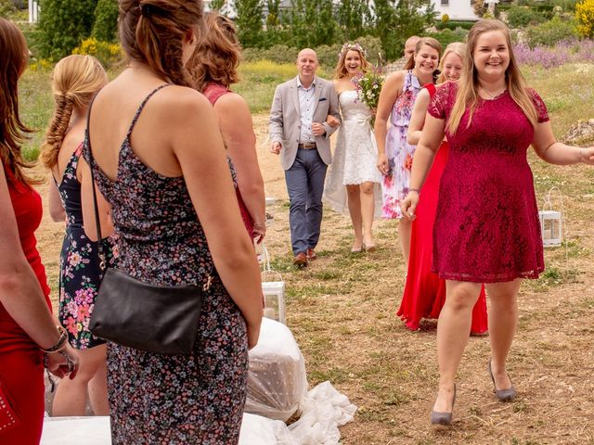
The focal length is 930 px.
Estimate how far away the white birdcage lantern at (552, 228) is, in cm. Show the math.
Endpoints: (550, 210), (552, 247)
Physical size ≈ 36.3 cm
Apparent size = √((552 - 550)² + (247 - 210)²) = 37 px
Distance = focal length · physical size / apparent size = 930 · 36.3 / 37 = 912.4 cm
